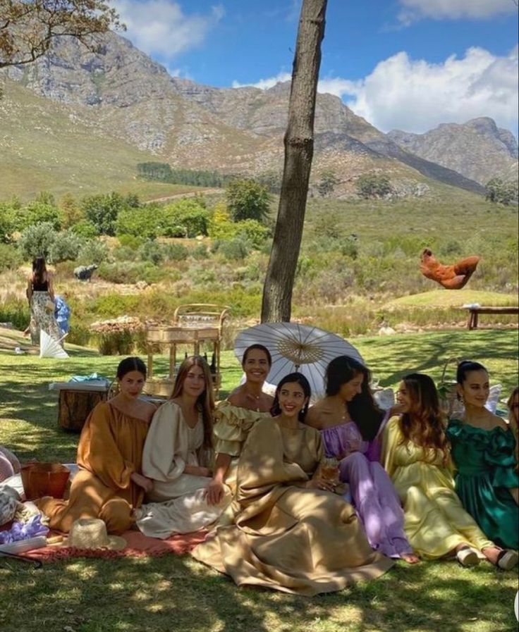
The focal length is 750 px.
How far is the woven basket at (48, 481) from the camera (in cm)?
441.0
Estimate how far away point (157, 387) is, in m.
7.08
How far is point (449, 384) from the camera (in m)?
4.95
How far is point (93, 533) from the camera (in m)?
3.76
